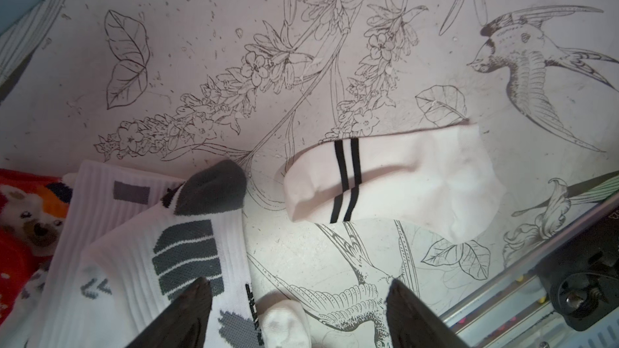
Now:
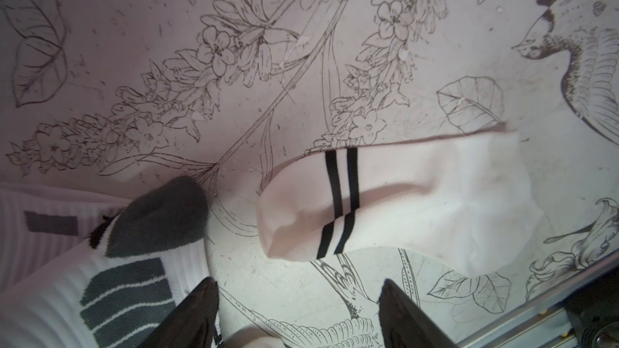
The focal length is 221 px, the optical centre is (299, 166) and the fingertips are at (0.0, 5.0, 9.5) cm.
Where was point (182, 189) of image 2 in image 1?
[228, 167]
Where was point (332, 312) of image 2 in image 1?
[343, 278]
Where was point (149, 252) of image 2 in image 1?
[204, 213]
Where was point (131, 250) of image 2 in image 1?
[192, 211]
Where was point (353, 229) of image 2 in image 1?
[358, 201]
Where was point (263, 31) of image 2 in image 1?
[288, 55]
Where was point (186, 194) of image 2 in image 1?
[231, 171]
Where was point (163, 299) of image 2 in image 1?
[210, 255]
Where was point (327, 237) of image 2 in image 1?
[338, 205]
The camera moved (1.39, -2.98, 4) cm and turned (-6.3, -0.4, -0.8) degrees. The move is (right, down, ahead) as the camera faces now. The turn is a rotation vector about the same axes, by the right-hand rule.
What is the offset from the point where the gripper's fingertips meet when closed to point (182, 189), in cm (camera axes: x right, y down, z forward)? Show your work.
Same point in image 1: (228, 167)
Lens distortion: small
With the camera's turn undone = (228, 167) rotated by (6.3, 0.4, 0.8) degrees = (229, 142)
Disparity in x = 229 - 182 = 47 px
Pixels from centre = 229 - 299 = -70 px
Depth = (focal length × move right - pixels from centre × move ahead) / disparity = (221 × 1.39 - (-70) × 4) / 47 = (307.19 - (-280)) / 47 = 587.19 / 47 = 12.5 cm
Right of the camera = (x - centre x) × depth / focal length = (182 - 299) × 12.5 / 221 = -6.6 cm
Down from the camera = (y - centre y) × depth / focal length = (189 - 166) × 12.5 / 221 = 1.3 cm
Offset = (right, down, depth) - fingertips = (-6.6, 1.3, 12.5) - (0.0, 5.0, 9.5) = (-6.6, -3.7, 3.0) cm
If I closed now, would that point be between the fingertips? no
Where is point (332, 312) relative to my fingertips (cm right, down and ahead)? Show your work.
Same point in image 1: (343, 278)
Lens distortion: small
With the camera's turn undone = (343, 278) rotated by (6.3, 0.4, 0.8) degrees = (341, 250)
Disparity in y = 250 - 312 = -62 px
Pixels from centre = 250 - 166 = 84 px
Depth = (focal length × move down - pixels from centre × move ahead) / disparity = (221 × (-2.98) - 84 × 4) / (-62) = (-658.58 - 336) / (-62) = -994.58 / (-62) = 16.0 cm
Right of the camera ≈ 2.4 cm
Down from the camera ≈ 9.9 cm
Offset = (right, down, depth) - fingertips = (2.4, 9.9, 16.0) - (0.0, 5.0, 9.5) = (2.4, 4.9, 6.5) cm
If I closed now, would that point be between the fingertips? no
